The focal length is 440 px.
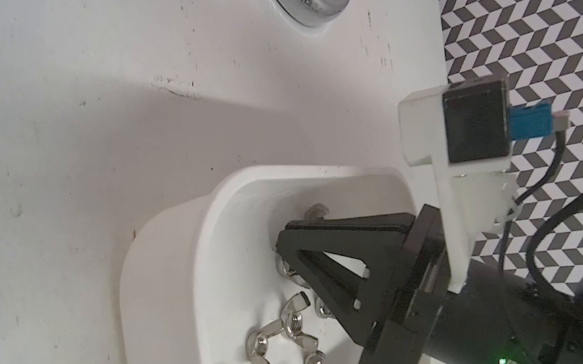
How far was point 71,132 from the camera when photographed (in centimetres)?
18.4

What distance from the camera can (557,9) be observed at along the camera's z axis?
0.737m

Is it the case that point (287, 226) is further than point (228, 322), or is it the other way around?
point (287, 226)

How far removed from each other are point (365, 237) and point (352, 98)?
8.14 inches

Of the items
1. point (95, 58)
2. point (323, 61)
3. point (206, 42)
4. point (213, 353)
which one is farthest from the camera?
point (323, 61)

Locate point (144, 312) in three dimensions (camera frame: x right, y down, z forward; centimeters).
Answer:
(-5.9, 4.9, 16.7)

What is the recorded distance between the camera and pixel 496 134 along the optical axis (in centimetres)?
21.0

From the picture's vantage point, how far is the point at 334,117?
39.7 cm

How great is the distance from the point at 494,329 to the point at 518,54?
63.9 centimetres

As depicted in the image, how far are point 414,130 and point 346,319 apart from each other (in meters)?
0.116

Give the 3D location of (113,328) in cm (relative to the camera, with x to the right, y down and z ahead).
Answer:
(-7.9, 6.2, 18.4)

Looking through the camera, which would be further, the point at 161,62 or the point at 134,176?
the point at 161,62

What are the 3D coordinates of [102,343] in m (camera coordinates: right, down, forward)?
(-0.082, 0.066, 0.178)

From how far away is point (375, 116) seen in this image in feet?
1.567

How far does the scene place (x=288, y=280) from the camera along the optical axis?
29.5 cm

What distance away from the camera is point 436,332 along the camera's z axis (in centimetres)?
23.9

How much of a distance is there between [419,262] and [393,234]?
19 millimetres

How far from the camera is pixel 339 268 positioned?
0.287 meters

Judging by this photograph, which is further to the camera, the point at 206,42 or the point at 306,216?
the point at 306,216

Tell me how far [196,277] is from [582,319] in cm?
18.2

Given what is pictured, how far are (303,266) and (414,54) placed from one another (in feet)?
1.374

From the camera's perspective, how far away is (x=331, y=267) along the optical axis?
11.29 inches

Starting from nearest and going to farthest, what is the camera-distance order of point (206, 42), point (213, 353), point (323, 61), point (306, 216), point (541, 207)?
point (213, 353) < point (206, 42) < point (306, 216) < point (323, 61) < point (541, 207)
